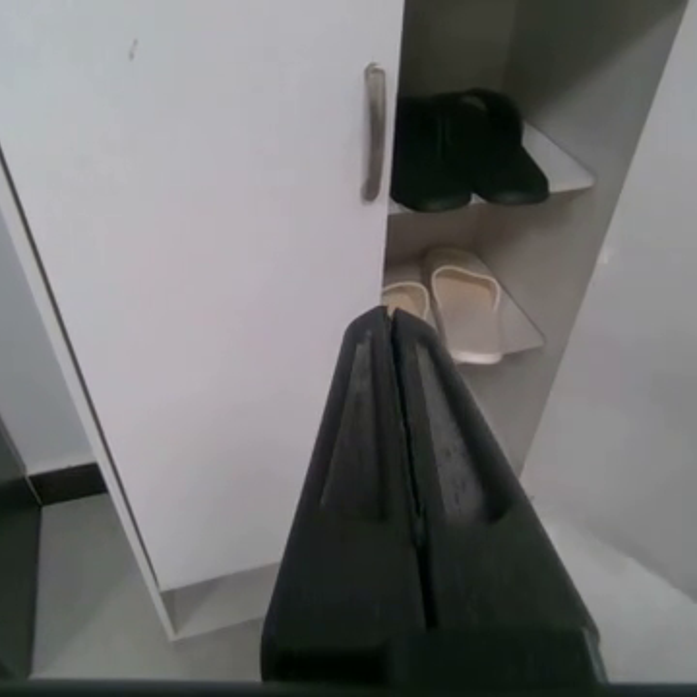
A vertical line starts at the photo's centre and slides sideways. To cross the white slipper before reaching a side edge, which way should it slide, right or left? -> right
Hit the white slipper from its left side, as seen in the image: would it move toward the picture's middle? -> no
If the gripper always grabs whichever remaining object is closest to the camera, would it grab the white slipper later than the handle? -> yes
